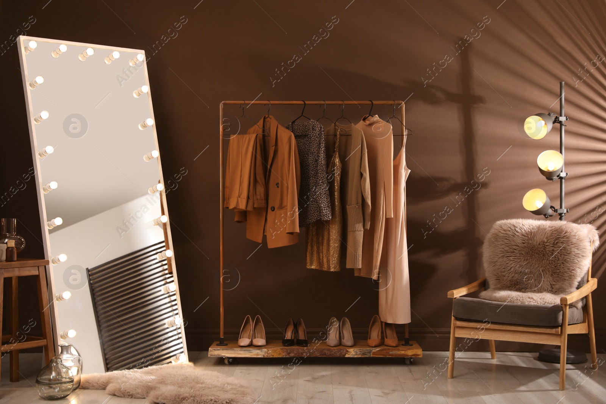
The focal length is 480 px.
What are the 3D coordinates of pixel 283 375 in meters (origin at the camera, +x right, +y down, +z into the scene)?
(-0.11, 1.03, 2.86)

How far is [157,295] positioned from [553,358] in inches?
102

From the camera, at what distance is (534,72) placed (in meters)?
3.48

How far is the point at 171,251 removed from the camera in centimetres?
316

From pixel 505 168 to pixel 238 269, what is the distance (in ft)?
6.80

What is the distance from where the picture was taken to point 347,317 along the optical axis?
11.4 feet

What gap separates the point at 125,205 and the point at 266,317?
126 cm

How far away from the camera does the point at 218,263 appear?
138 inches

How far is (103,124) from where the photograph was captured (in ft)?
10.1

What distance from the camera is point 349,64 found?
11.5ft

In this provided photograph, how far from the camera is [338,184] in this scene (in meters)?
3.00

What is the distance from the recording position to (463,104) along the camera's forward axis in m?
3.49

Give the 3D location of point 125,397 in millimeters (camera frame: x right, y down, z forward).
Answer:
(-925, 1018, 2496)

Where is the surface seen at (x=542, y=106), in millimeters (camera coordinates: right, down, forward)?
(1733, -693, 3473)

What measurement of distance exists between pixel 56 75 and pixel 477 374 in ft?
10.3

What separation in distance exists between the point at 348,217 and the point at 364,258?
12.4 inches

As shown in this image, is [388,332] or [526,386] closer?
[526,386]

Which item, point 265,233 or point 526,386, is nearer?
point 526,386

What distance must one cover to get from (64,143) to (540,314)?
2935mm

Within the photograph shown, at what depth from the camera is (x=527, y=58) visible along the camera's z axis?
3480 mm

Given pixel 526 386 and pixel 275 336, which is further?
pixel 275 336
